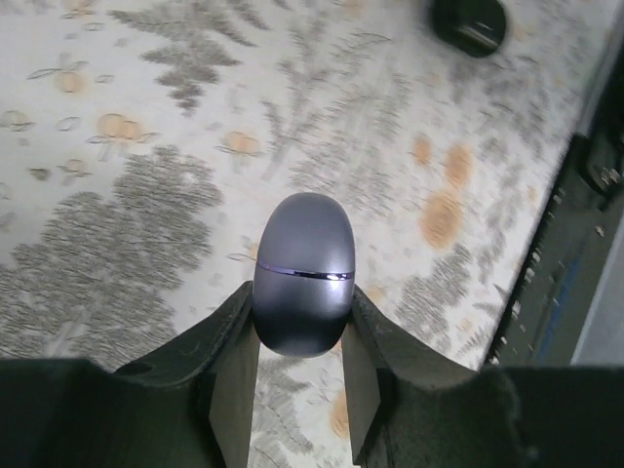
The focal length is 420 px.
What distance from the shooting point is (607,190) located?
40.8cm

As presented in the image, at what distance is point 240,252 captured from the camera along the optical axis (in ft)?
0.75

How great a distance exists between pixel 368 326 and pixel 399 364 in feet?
0.07

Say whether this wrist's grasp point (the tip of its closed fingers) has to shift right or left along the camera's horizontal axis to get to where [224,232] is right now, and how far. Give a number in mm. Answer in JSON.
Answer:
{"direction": "left", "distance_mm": 42}

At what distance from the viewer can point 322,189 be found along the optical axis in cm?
25.1

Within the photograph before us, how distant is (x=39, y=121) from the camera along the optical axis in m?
0.17

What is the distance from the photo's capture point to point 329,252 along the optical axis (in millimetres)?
107

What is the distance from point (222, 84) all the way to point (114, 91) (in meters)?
0.05

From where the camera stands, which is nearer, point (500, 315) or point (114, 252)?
point (114, 252)

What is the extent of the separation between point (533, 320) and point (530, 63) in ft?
0.73

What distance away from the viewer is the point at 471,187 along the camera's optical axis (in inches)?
12.60

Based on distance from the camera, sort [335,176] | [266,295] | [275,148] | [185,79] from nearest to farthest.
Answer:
1. [266,295]
2. [185,79]
3. [275,148]
4. [335,176]

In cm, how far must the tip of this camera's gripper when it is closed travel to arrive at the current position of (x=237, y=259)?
8.8

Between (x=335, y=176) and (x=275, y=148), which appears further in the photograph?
(x=335, y=176)

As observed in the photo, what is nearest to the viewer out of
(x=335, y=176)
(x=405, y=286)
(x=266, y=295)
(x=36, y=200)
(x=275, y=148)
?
(x=266, y=295)

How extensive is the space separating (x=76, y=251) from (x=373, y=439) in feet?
0.55

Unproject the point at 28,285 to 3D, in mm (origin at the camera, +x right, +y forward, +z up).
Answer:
(-124, 179, -22)

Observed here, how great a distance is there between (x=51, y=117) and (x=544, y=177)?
1.211ft

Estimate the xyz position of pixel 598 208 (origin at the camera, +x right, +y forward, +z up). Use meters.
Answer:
(0.281, 0.412, 0.025)

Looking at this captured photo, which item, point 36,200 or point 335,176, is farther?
point 335,176

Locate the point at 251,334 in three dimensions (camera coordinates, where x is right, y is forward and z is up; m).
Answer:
(-0.016, 0.111, -0.027)

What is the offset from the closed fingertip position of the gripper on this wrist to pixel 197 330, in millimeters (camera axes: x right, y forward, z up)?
(-22, -54, -2)

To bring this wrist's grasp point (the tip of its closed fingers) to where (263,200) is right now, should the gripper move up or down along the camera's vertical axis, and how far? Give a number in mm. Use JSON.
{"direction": "up", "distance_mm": 39}

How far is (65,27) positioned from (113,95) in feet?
0.10

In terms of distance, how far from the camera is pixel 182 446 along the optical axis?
0.06 meters

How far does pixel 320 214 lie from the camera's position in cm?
11.2

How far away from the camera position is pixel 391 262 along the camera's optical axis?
287mm
